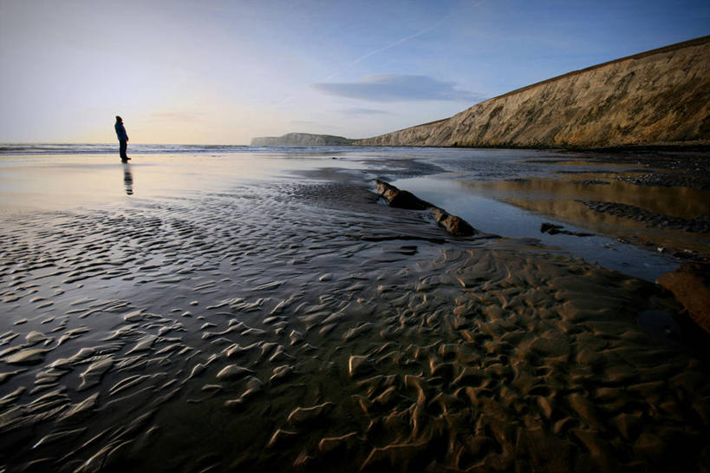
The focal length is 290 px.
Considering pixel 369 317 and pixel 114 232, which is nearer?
pixel 369 317

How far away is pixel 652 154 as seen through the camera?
110ft

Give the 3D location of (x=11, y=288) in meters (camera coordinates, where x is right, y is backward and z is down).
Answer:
(-5.19, -4.44, 0.79)

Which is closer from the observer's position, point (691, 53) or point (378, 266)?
point (378, 266)

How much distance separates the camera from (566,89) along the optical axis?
6956 centimetres

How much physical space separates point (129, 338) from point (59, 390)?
0.78 meters

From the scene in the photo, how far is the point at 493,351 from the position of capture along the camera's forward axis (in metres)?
3.28

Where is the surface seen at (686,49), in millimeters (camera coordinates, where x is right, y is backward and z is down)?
(55469, -49250, -31365)

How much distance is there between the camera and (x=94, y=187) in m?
13.6

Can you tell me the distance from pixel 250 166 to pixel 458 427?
2685cm

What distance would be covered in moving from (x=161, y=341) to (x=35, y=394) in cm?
102

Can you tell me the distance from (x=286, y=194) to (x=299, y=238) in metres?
5.96

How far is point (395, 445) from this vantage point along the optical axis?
2268 mm

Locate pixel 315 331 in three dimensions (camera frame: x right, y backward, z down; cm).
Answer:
(-50, -367, 119)

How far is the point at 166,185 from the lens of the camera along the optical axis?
14.5 m

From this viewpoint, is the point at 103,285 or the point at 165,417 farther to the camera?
the point at 103,285

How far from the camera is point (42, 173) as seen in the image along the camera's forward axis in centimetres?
1798

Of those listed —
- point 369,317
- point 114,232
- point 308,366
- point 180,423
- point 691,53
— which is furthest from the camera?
point 691,53

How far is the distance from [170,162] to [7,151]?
3014 centimetres

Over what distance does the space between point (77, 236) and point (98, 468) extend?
671cm

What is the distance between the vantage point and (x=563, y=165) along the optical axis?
27062 millimetres

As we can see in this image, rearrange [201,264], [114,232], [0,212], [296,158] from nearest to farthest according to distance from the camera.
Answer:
[201,264], [114,232], [0,212], [296,158]

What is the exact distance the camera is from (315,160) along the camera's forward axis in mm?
33438
